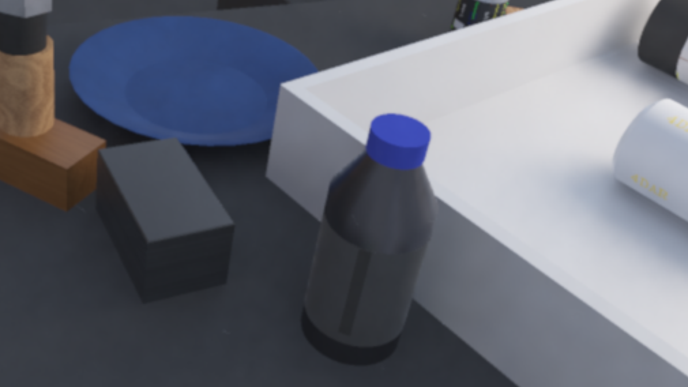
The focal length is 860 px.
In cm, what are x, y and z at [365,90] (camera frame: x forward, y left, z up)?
(61.4, -1.5, 7.3)

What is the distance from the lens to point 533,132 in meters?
0.715

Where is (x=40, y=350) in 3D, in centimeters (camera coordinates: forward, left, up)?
(44.5, 15.9, -8.3)

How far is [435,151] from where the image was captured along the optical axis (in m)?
0.665

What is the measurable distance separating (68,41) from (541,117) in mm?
403

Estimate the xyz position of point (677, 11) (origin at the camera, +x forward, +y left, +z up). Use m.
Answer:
(0.794, -0.295, 0.163)

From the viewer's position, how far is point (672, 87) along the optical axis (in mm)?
827

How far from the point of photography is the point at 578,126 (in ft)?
2.418

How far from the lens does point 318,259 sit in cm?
46.2

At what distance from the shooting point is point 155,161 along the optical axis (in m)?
0.516

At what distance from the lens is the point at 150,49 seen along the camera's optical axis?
0.701m

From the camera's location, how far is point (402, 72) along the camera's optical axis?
2.081 ft

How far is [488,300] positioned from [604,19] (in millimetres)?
431

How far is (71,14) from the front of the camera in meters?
2.738
